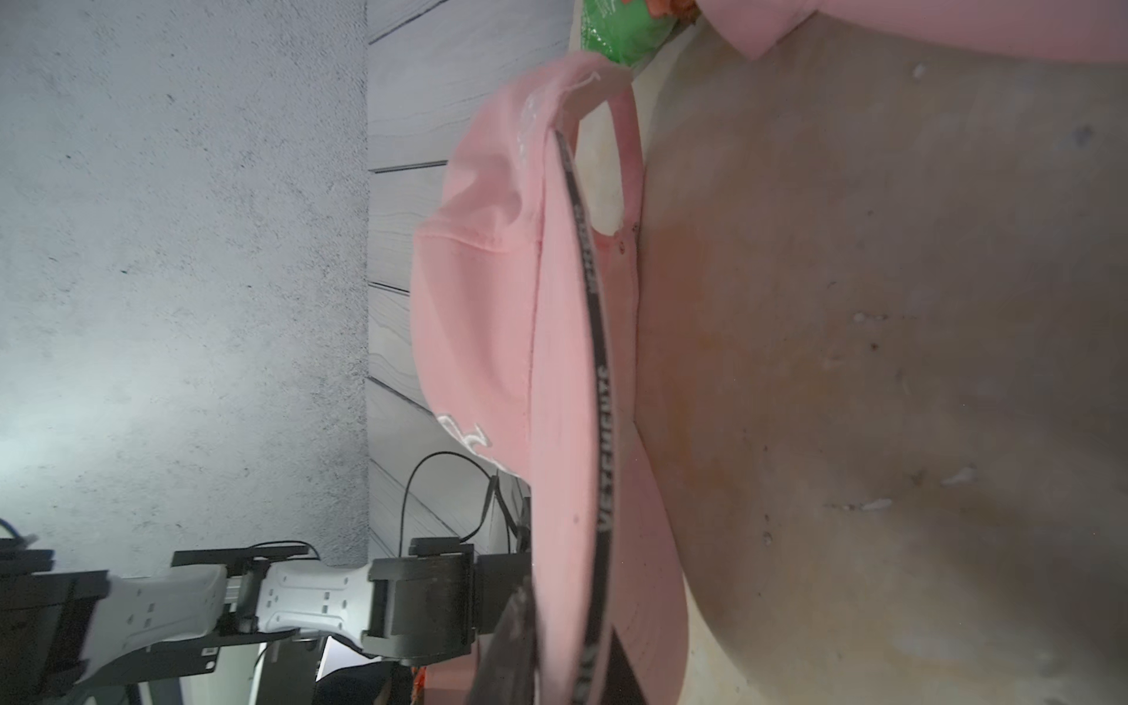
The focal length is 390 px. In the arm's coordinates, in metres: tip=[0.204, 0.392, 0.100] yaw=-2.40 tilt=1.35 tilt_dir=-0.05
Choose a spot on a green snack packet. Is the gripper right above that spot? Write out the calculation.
Green snack packet: at (620, 30)
Where the gripper would land: (829, 584)
Error right in the picture ~ -0.031 m
Error up in the picture ~ 0.246 m
Picture right, in the arm's axes = (cos(yaw), sin(yaw)) = (cos(-2.40), sin(-2.40)) = (-0.737, -0.675)
Picture up, in the arm's axes = (-sin(yaw), cos(yaw)) = (0.675, -0.737)
Move = error right * picture right + error up * picture up = -0.031 * (-0.737, -0.675) + 0.246 * (0.675, -0.737) = (0.189, -0.160) m
Target = tip + move = (0.204, 0.392) + (0.189, -0.160) = (0.393, 0.232) m
Distance to move = sqrt(0.189**2 + (-0.160)**2) = 0.248 m
Lined up (within 0.02 m)? 0.248 >= 0.02, so no
